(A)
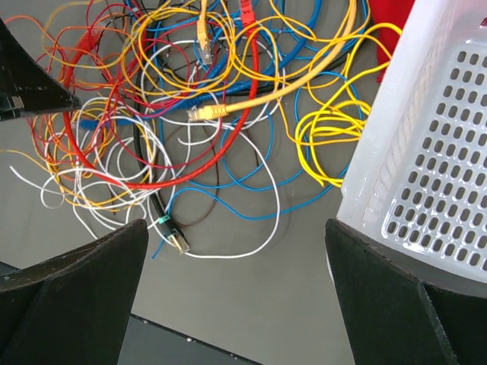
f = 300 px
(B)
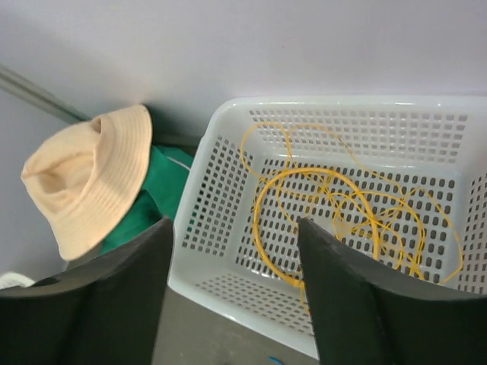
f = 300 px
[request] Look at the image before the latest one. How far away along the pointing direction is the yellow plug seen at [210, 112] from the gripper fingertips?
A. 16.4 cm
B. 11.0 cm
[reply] A.
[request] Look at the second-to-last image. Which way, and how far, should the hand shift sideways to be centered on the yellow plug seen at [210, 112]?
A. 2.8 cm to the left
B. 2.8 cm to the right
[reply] A.
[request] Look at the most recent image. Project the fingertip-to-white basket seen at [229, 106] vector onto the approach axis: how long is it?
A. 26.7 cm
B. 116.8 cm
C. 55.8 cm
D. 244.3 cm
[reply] A.
